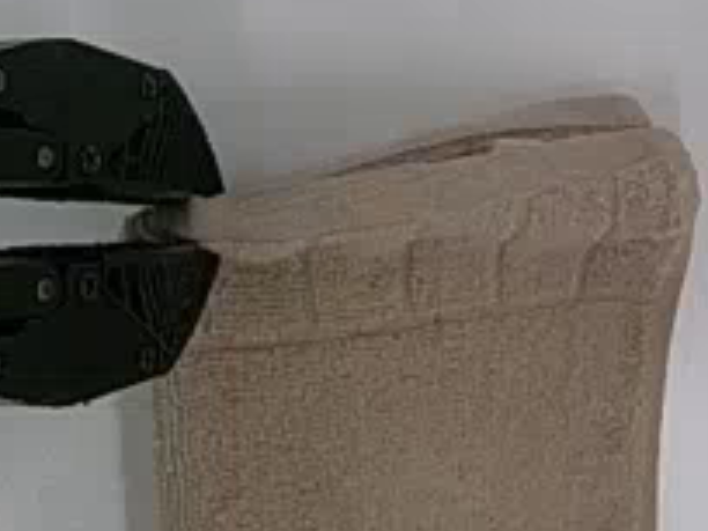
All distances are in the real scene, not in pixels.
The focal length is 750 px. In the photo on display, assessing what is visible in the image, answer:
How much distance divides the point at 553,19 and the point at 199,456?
17.6 centimetres

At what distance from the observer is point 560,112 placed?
237 millimetres

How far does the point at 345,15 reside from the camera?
8.41 inches

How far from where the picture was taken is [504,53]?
0.750 feet

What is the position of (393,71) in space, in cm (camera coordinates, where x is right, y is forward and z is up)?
(1.2, 22.1, 5.8)

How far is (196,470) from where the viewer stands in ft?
0.801

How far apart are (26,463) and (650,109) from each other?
0.721ft

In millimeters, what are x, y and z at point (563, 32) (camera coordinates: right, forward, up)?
(68, 232, 75)

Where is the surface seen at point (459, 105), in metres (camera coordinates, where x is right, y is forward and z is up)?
(0.033, 0.229, 0.050)

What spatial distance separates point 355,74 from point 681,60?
0.117m

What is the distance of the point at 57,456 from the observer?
22.5cm

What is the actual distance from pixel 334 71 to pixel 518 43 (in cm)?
6.0

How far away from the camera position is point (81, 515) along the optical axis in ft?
0.757

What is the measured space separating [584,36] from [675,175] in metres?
0.060

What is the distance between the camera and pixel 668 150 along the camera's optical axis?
248 millimetres

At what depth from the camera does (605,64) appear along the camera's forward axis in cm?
23.8

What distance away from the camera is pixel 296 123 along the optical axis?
21.8cm
